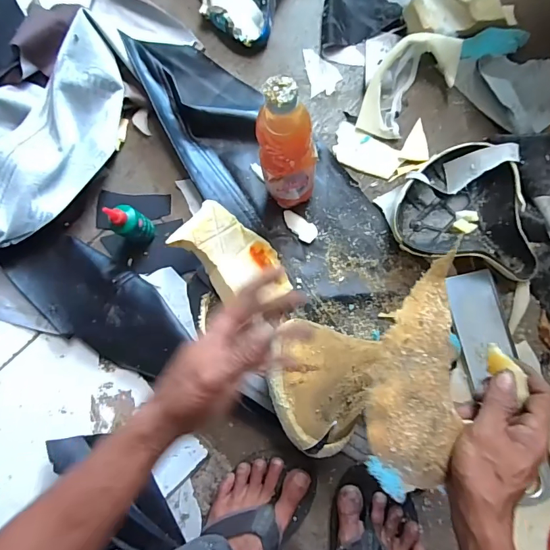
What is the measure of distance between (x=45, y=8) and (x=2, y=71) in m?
0.12

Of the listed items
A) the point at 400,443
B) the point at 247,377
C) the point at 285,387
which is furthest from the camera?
the point at 247,377

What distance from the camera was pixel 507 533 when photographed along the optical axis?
335 millimetres

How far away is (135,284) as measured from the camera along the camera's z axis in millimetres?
591

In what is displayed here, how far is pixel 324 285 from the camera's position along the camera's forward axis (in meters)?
0.60

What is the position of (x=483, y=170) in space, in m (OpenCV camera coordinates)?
(0.282, -0.142, 0.562)

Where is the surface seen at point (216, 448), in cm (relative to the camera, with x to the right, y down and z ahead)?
(-8.4, 24.7, 59.1)

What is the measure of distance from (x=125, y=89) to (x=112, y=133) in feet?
0.24

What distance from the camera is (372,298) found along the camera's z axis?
0.60 m

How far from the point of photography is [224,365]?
320 millimetres

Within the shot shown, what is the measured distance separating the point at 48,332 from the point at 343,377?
426 millimetres

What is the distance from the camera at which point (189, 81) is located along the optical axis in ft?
2.17

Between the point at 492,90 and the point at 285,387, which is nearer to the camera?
the point at 285,387

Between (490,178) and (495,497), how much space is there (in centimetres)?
42.9

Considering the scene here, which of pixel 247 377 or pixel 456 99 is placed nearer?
pixel 247 377

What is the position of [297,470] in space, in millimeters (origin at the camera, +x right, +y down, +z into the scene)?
(30, 262, 555)

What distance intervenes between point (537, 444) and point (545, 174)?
0.40m

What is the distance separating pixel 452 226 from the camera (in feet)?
1.94

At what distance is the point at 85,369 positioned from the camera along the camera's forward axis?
0.60m

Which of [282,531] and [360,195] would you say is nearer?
[282,531]

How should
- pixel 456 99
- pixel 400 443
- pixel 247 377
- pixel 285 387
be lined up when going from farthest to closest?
pixel 456 99 → pixel 247 377 → pixel 285 387 → pixel 400 443

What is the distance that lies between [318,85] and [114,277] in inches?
16.90

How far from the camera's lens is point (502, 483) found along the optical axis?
1.108ft
